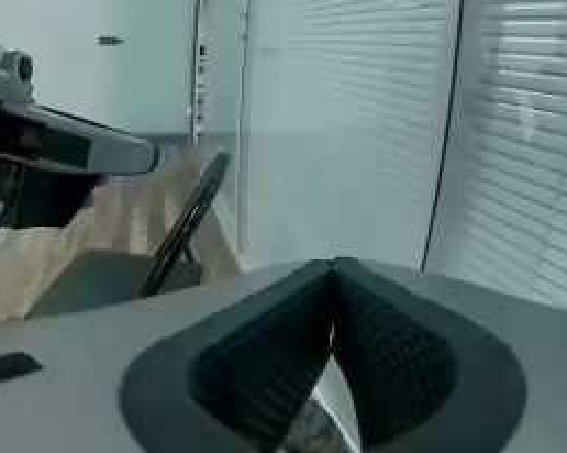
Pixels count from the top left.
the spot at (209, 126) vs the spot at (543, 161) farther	The spot at (209, 126)
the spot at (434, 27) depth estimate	41.9 cm
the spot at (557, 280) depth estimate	36.0 cm
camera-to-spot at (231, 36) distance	152.8 cm
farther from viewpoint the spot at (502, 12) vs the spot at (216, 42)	The spot at (216, 42)
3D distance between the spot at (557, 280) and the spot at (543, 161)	15.5 cm
